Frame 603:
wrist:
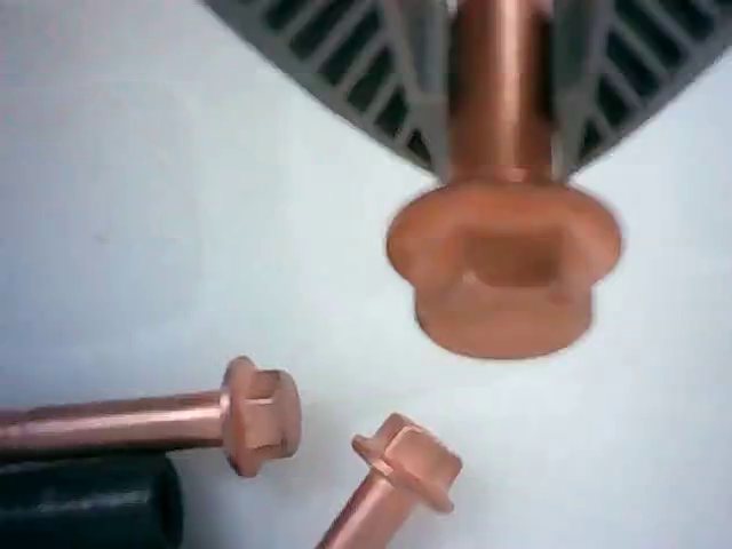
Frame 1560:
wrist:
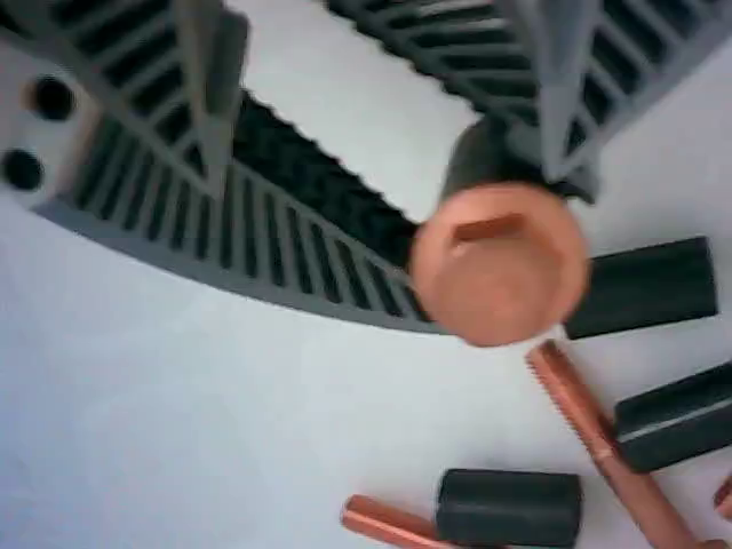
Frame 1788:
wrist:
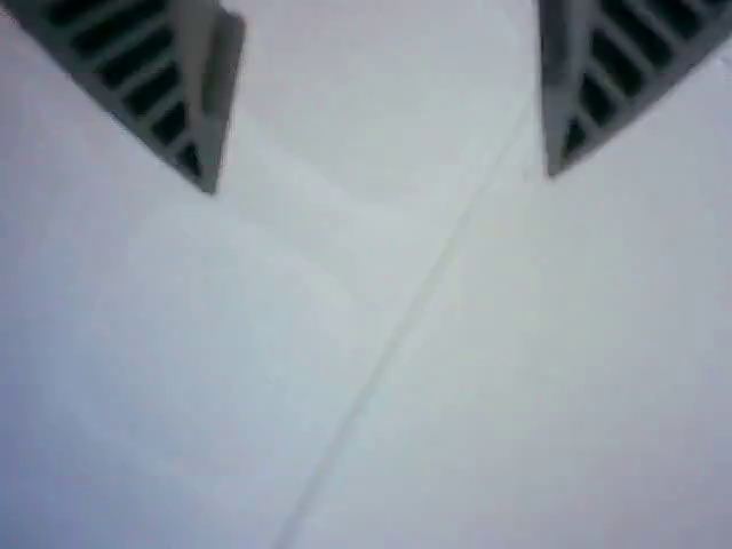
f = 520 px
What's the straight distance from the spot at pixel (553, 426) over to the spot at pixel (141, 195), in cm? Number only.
21
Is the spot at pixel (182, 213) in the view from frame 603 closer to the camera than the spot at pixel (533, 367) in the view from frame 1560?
Yes.
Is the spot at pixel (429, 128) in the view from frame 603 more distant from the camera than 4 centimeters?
Yes.
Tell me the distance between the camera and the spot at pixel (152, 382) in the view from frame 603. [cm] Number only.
22
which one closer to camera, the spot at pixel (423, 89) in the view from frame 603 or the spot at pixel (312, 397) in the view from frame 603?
spot at pixel (423, 89) in the view from frame 603
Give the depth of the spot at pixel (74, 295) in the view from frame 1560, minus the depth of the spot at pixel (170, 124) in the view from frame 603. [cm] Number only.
3
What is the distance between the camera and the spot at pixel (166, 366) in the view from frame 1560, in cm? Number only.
23
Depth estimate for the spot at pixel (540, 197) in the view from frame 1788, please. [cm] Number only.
23
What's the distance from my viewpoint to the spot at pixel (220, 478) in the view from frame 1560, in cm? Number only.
22
